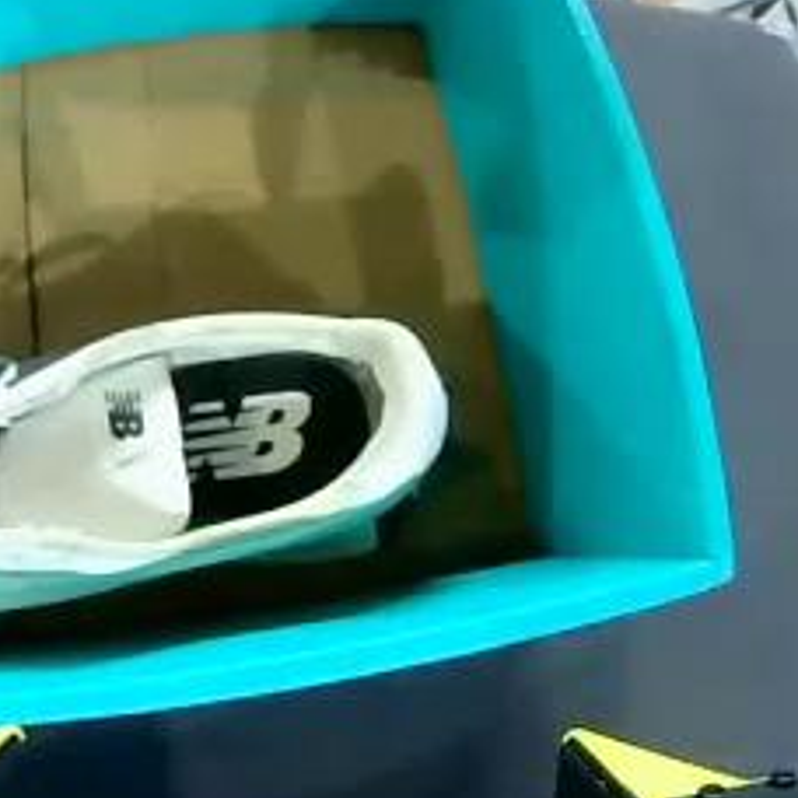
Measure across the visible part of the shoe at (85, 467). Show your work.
True size ~ 7.5 cm
Edge pixels: (60, 358), (114, 590)
Size in the image = sqrt((114 - 60)**2 + (590 - 358)**2) = 238 px
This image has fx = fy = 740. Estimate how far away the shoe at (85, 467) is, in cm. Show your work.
Distance from the camera = focal length * true size / size in the image = 740 * 7.5 / 238 = 23.3 cm
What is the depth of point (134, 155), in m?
0.32
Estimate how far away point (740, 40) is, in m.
0.38
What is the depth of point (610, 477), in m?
0.25
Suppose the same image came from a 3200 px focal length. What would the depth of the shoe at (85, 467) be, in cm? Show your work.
Distance from the camera = focal length * true size / size in the image = 3200 * 7.5 / 238 = 100.8 cm
